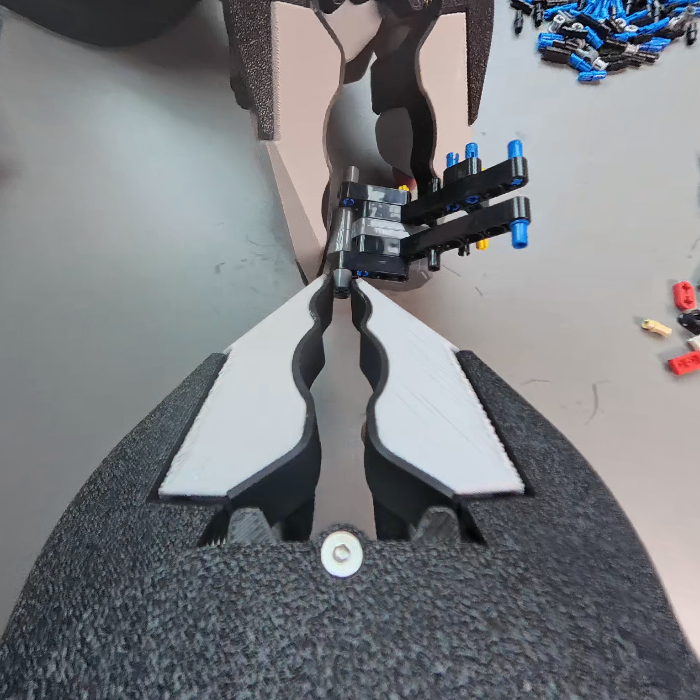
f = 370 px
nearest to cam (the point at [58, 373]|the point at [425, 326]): the point at [425, 326]
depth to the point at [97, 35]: 200 mm
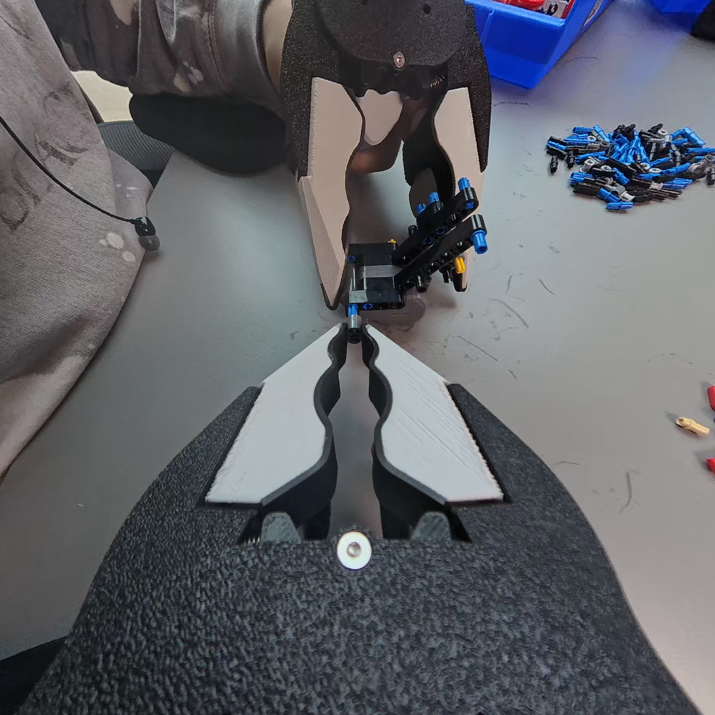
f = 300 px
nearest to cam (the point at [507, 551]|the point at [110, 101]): the point at [507, 551]
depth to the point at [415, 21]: 137 mm
